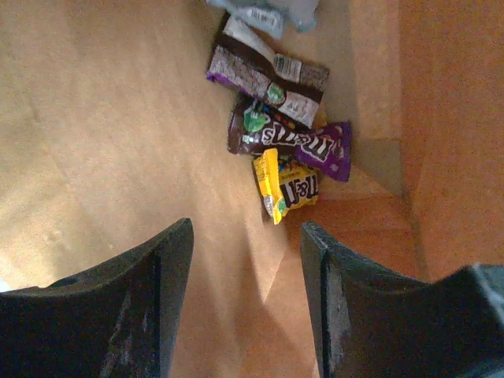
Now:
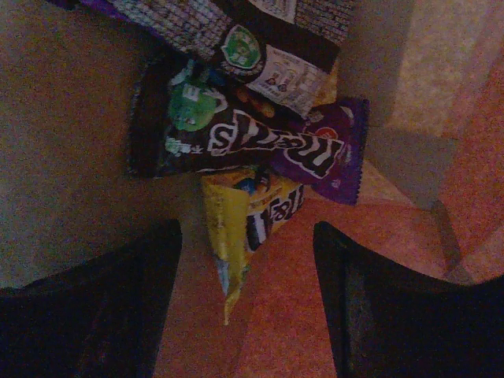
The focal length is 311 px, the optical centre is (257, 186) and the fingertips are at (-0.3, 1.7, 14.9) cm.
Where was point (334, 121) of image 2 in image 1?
[329, 132]
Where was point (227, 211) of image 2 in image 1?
[268, 165]
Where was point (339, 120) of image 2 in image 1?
[332, 132]
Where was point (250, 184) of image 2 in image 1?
[280, 165]
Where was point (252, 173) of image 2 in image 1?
[282, 161]
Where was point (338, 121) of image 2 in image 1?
[331, 132]
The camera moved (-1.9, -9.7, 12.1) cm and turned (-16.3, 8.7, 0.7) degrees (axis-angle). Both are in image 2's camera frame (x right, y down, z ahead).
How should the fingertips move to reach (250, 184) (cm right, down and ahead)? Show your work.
In image 1: (280, 165)
Lens distortion: small
With the camera's turn undone = (280, 165) rotated by (16.3, -8.7, -0.7) degrees = (231, 72)
Disparity in y = 72 - 184 = -112 px
Pixels from centre = 72 - 186 = -114 px
Depth = (focal length × move down - pixels from centre × move ahead) / disparity = (311 × (-9.7) - (-114) × 12.1) / (-112) = (-3016.7 - (-1379.4)) / (-112) = -1637.3 / (-112) = 14.6 cm
Right of the camera = (x - centre x) × depth / focal length = (250 - 257) × 14.6 / 311 = -0.3 cm
Down from the camera = (y - centre y) × depth / focal length = (184 - 186) × 14.6 / 311 = -0.1 cm
Offset = (right, down, depth) - fingertips = (-0.3, -0.1, 14.6) - (-0.3, 1.7, 14.9) = (0.0, -1.8, -0.3) cm
Between the fingers? maybe
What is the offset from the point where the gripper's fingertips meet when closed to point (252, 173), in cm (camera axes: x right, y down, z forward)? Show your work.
In image 1: (282, 161)
Lens distortion: small
With the camera's turn undone = (282, 161) rotated by (16.3, -8.7, -0.7) degrees = (234, 67)
Disparity in y = 67 - 173 = -106 px
Pixels from centre = 67 - 186 = -119 px
Depth = (focal length × move down - pixels from centre × move ahead) / disparity = (311 × (-9.7) - (-119) × 12.1) / (-106) = (-3016.7 - (-1439.9)) / (-106) = -1576.8 / (-106) = 14.9 cm
Right of the camera = (x - centre x) × depth / focal length = (252 - 257) × 14.9 / 311 = -0.2 cm
Down from the camera = (y - centre y) × depth / focal length = (173 - 186) × 14.9 / 311 = -0.6 cm
Offset = (right, down, depth) - fingertips = (-0.2, -0.6, 14.9) - (-0.3, 1.7, 14.9) = (0.1, -2.3, 0.0) cm
Between the fingers? no
